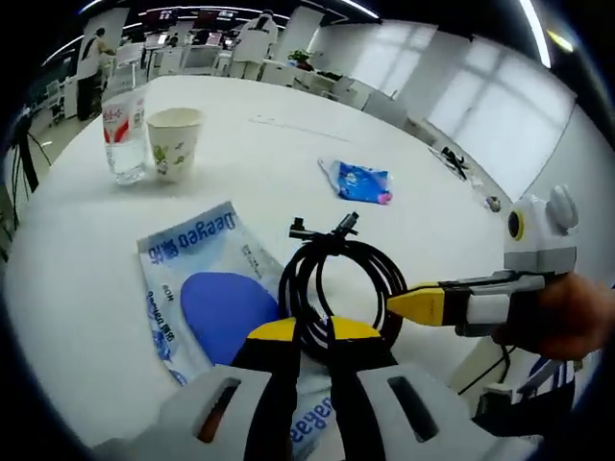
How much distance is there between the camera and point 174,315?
0.122 meters

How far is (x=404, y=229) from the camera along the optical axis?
1.100 feet

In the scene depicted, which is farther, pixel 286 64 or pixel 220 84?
pixel 286 64

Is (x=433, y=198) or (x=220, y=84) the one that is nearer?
(x=433, y=198)

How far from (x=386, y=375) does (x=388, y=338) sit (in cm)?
10.9

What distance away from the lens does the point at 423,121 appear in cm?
225.6

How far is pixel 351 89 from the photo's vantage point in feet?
8.324

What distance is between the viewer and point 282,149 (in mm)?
353

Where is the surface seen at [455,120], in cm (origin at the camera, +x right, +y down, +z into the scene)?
(176.6, -139.3, 185.1)

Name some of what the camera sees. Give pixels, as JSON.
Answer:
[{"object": "black cable coil", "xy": [338, 279]}]

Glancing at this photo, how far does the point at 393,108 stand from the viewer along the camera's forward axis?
5.160 feet

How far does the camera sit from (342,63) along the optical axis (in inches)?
137.26

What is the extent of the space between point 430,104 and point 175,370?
3222 mm

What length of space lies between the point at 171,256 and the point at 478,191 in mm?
1788

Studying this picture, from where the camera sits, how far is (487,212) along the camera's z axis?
89.8cm

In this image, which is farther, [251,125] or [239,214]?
[251,125]

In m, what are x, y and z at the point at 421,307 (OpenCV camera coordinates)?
(0.078, 0.056, 0.127)

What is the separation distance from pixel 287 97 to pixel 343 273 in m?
0.726
